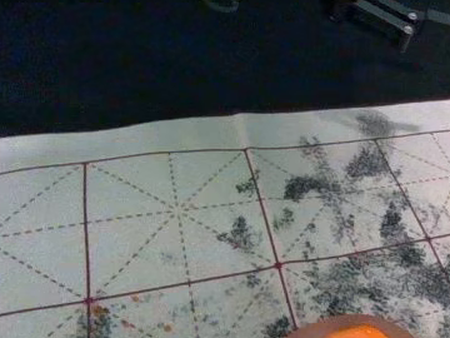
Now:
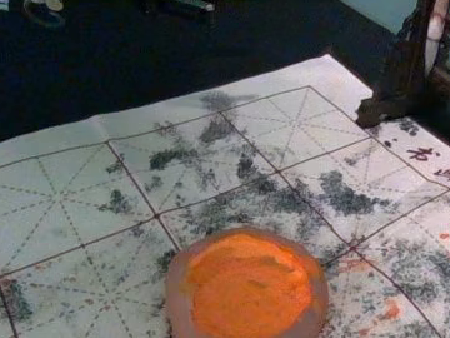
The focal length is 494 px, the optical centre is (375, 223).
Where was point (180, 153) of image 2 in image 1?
[321, 183]
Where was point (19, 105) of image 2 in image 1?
[167, 83]
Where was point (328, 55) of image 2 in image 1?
out of view
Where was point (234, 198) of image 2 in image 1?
[370, 263]
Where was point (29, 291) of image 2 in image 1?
[118, 329]
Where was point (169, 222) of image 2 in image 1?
[290, 277]
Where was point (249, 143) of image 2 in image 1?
[401, 190]
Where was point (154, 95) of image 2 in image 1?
[307, 102]
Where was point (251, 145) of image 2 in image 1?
[403, 194]
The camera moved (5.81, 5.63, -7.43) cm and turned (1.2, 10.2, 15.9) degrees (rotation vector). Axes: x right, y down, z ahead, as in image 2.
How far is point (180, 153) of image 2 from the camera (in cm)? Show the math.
Match in image 1: (321, 183)
Lens distortion: small
Corrected for the turn = (321, 183) rotated by (-1.2, -10.2, -15.9) degrees = (223, 221)
Disparity in y = 221 - 153 = 68 px
Pixels from centre = 221 - 223 = -2 px
Depth = (focal length * move down - pixels from centre * move ahead) / disparity = (494 * 5.63 - (-2) * (-7.43)) / 68 = (2781.22 - 14.86) / 68 = 2766.36 / 68 = 40.7 cm
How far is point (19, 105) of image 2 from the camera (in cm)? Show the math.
Match in image 1: (167, 83)
Lens distortion: too large to triangulate
Estimated depth: about 41.2 cm
